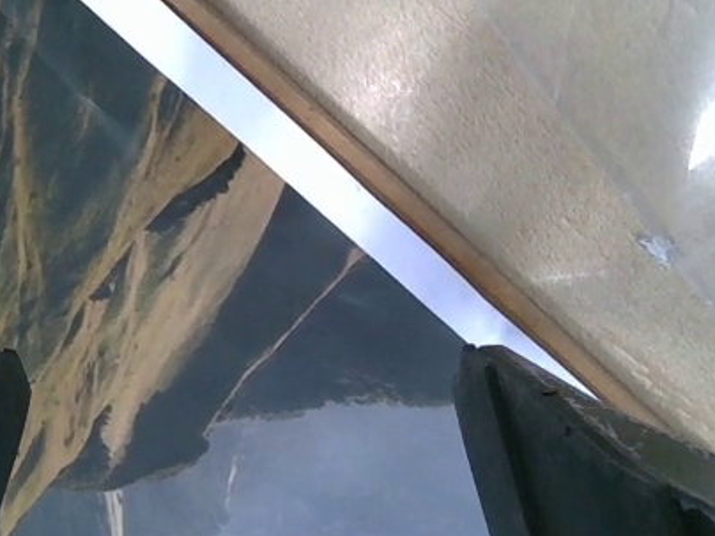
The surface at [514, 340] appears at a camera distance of 17.0 cm.
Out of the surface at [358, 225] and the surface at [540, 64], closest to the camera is the surface at [540, 64].
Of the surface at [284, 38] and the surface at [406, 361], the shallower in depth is the surface at [284, 38].
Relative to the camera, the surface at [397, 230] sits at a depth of 16.3 cm.
